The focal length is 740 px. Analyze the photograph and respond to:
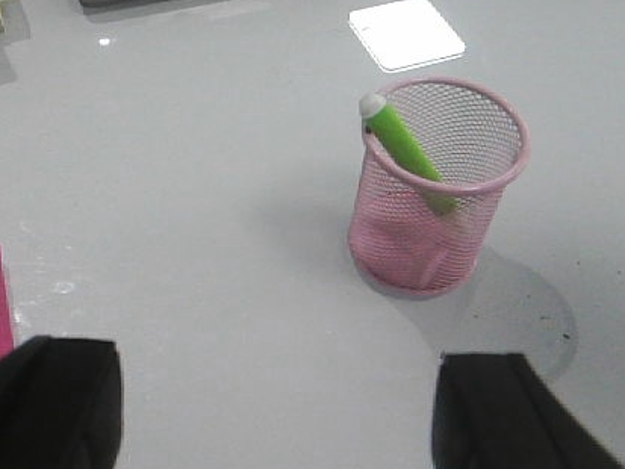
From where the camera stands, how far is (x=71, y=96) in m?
0.538

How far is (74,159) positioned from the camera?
50.0 cm

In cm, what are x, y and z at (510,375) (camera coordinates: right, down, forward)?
(2.8, 2.0, 10.5)

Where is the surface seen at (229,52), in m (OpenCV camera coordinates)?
(-0.066, -0.144, 0.582)

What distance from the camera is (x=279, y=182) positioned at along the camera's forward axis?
49.9cm

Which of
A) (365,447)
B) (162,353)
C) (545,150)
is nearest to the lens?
(365,447)

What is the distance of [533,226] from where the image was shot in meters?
0.490

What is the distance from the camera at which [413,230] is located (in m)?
0.402

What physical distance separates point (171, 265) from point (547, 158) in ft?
0.898

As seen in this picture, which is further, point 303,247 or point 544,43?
point 544,43

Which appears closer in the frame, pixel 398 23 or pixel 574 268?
pixel 574 268

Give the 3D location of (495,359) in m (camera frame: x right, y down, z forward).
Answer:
(0.027, 0.018, 0.111)

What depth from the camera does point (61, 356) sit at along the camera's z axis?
10.5 centimetres

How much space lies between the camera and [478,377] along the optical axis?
4.12 inches

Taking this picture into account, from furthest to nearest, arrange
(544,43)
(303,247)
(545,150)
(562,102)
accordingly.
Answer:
(544,43), (562,102), (545,150), (303,247)

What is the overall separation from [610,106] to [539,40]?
0.290 ft

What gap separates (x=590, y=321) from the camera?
1.463ft

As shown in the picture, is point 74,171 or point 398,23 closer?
point 74,171

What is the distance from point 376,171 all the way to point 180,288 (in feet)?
0.454

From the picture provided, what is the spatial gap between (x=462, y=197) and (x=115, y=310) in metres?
0.206

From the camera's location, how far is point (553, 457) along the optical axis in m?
0.088

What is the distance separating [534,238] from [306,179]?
15.3 cm

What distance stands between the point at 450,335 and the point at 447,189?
0.105m
